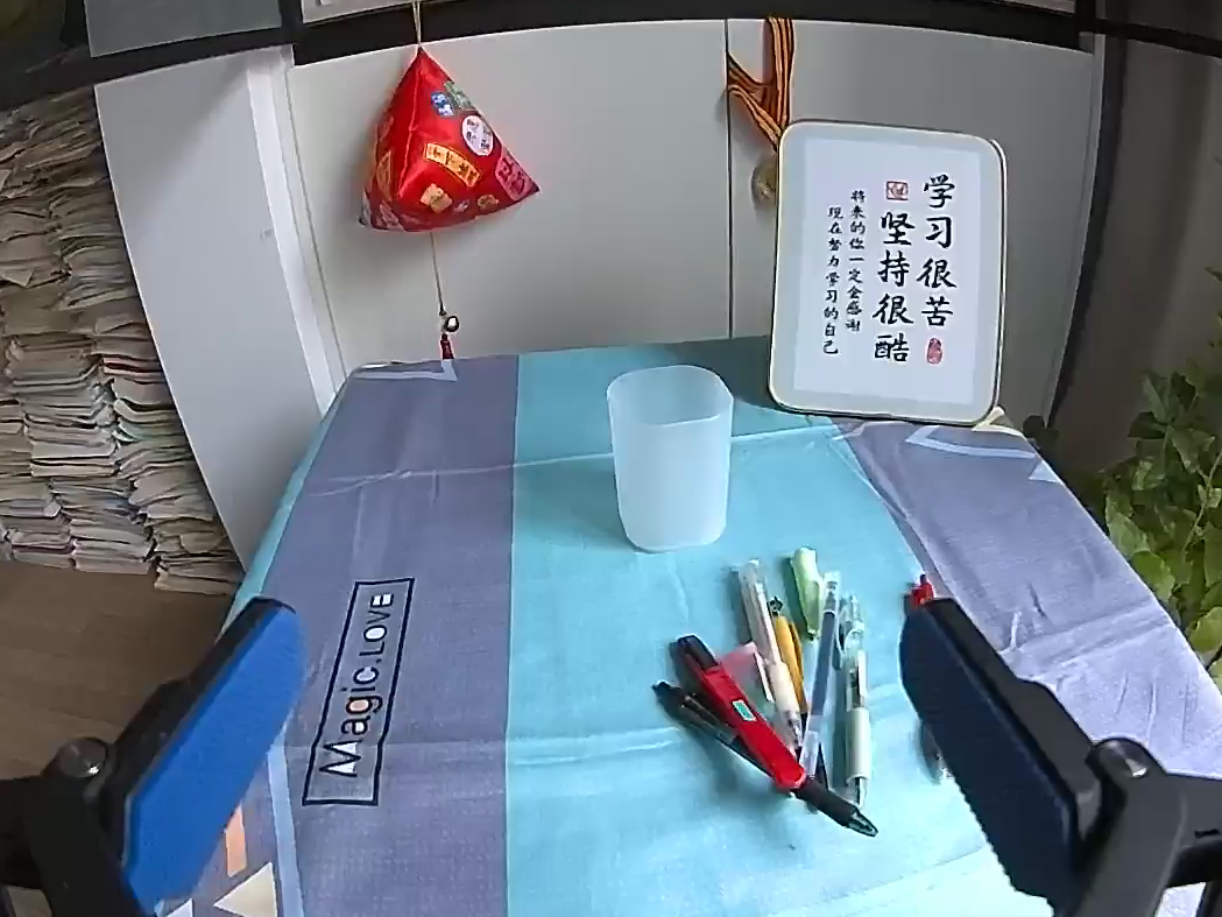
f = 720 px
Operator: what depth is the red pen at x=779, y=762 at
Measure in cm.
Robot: Somewhere near 26.9 cm.
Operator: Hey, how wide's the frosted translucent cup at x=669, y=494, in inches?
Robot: Around 2.6 in, I'd say.
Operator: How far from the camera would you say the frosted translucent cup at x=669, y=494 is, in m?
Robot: It's 0.414 m away.
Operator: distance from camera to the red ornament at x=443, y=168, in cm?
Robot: Close to 66.3 cm.
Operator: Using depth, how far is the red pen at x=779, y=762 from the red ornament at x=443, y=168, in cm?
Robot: About 59.7 cm.
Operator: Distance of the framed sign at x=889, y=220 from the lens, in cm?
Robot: It's about 52.9 cm away.
